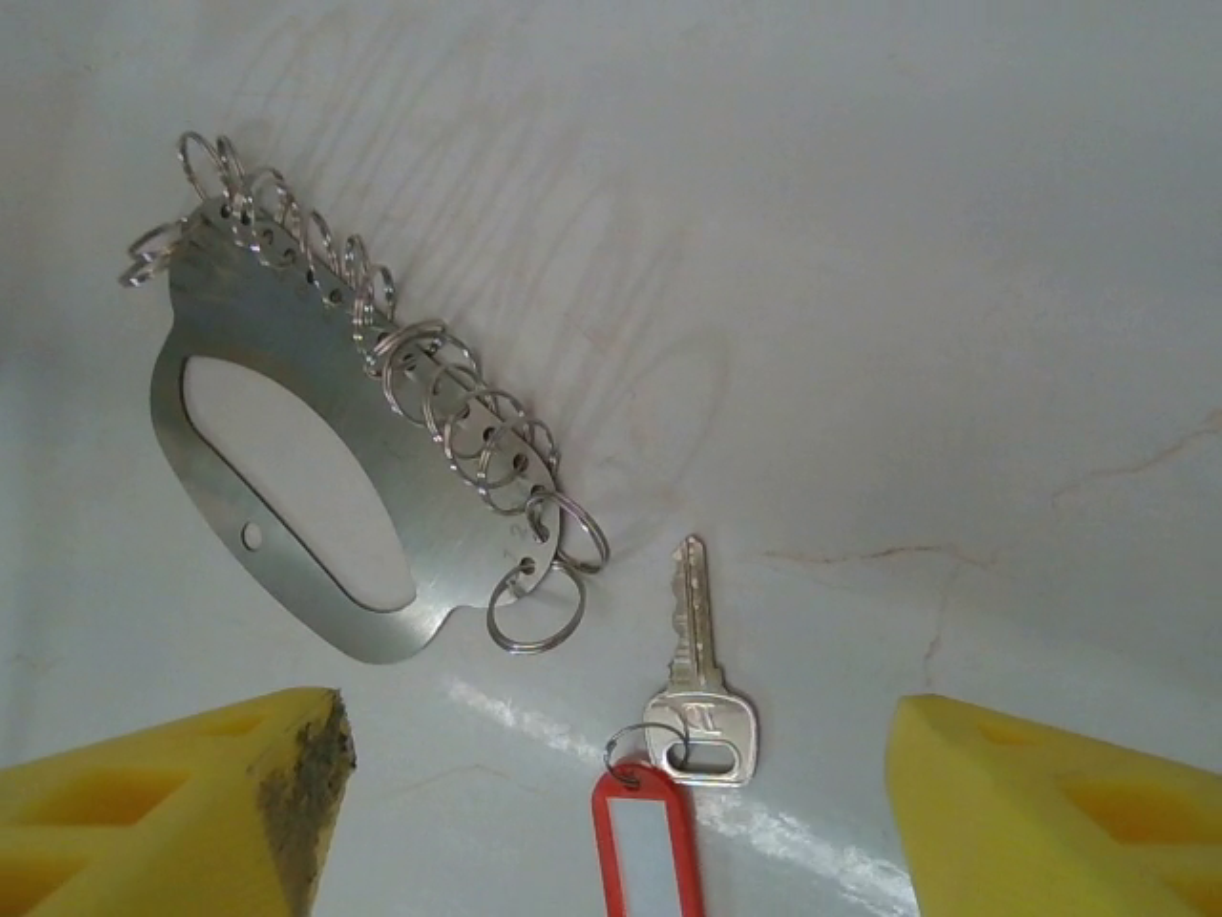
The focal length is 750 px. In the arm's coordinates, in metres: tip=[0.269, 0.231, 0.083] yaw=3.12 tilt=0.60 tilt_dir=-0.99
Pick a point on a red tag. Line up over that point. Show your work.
Red tag: at (608, 841)
Going straight down, the gripper lands at: (736, 624)
Gap right in the picture ≈ -0.028 m
Gap up in the picture ≈ -0.051 m
Picture right, in the arm's axes = (cos(yaw), sin(yaw)) = (cos(3.12), sin(3.12)) = (-1.000, 0.022)
Picture up, in the arm's axes = (-sin(yaw), cos(yaw)) = (-0.022, -1.000)
Move = gap right × picture right + gap up × picture up = -0.028 × (-1.000, 0.022) + (-0.051) × (-0.022, -1.000) = (0.029, 0.050) m
Goal = tip + move = (0.269, 0.231) + (0.029, 0.050) = (0.298, 0.281) m
Length of the move = √(0.029² + 0.050²) = 0.058 m
Already lined up (within 0.02 m)? 0.058 ≥ 0.02, so no
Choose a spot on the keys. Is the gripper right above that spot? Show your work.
Keys: at (701, 723)
Going straight down, the gripper lands at: (736, 624)
Gap right in the picture ≈ -0.007 m
Gap up in the picture ≈ -0.022 m
Picture right, in the arm's axes = (cos(yaw), sin(yaw)) = (cos(3.12), sin(3.12)) = (-1.000, 0.022)
Picture up, in the arm's axes = (-sin(yaw), cos(yaw)) = (-0.022, -1.000)
Move = gap right × picture right + gap up × picture up = -0.007 × (-1.000, 0.022) + (-0.022) × (-0.022, -1.000) = (0.007, 0.022) m
Goal = tip + move = (0.269, 0.231) + (0.007, 0.022) = (0.276, 0.253) m
Length of the move = √(0.007² + 0.022²) = 0.023 m
Lined up (within 0.02 m)? 0.023 ≥ 0.02, so no
